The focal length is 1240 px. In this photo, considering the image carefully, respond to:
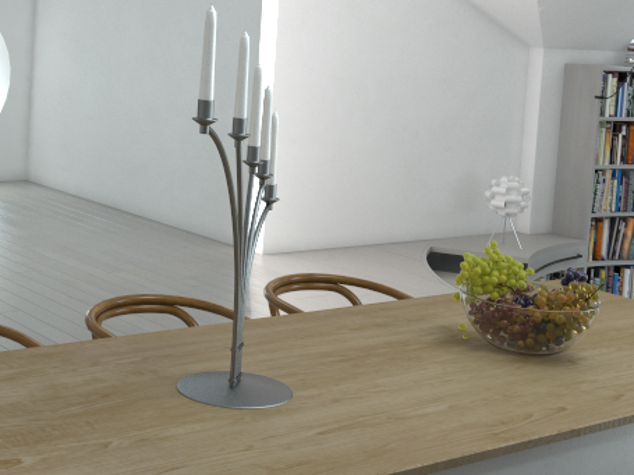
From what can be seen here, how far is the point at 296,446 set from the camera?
8.35 ft

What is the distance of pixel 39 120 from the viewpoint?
10648 millimetres

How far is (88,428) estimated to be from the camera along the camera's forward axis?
8.30 feet

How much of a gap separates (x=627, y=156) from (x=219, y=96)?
349 centimetres

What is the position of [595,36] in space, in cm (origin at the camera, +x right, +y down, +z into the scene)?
(219, -159, 992)

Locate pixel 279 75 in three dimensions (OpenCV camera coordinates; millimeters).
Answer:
(-248, -1081, 8254)

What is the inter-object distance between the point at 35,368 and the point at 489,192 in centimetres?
676

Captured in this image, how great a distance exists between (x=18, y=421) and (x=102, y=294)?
14.7 ft

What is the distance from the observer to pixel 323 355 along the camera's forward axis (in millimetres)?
3203

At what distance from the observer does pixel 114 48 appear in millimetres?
9667

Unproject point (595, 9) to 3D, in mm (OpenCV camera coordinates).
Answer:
(2067, -1706, 9334)

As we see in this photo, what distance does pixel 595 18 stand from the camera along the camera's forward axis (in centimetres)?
953

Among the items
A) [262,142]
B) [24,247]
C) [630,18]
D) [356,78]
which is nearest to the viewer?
[262,142]

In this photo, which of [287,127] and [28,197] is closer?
[287,127]

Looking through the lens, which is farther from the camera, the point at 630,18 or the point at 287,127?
the point at 630,18

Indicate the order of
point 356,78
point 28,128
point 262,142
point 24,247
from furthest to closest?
point 28,128, point 356,78, point 24,247, point 262,142

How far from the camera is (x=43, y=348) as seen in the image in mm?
3041

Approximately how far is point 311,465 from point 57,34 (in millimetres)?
8462

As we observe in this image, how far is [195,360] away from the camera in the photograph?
3065 mm

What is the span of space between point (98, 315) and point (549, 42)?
21.8 feet

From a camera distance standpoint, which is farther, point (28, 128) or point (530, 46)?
point (28, 128)

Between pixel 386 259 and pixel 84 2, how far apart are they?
3453 mm

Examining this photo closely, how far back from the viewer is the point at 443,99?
9.36m
